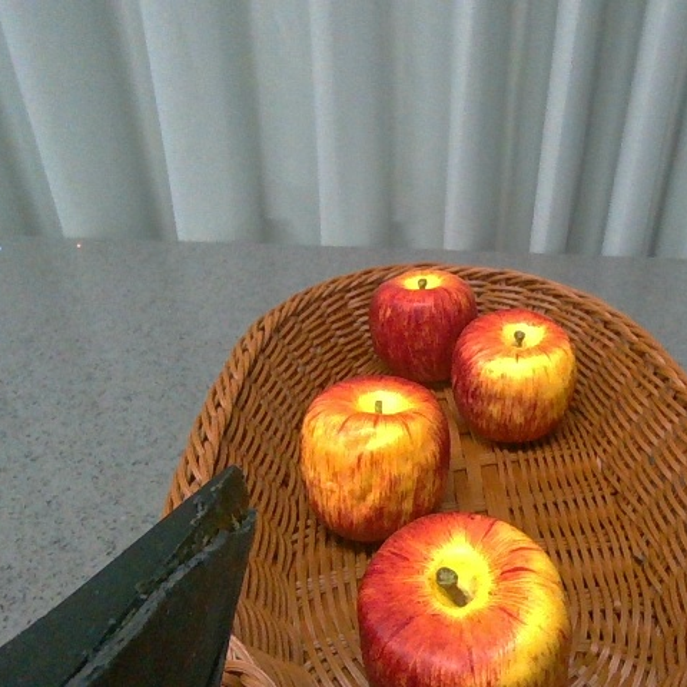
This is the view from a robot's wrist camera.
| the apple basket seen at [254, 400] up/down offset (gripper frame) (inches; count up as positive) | -4.0 |
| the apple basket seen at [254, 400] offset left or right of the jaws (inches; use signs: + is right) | -3.8 |
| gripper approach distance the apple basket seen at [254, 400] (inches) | 6.6 |
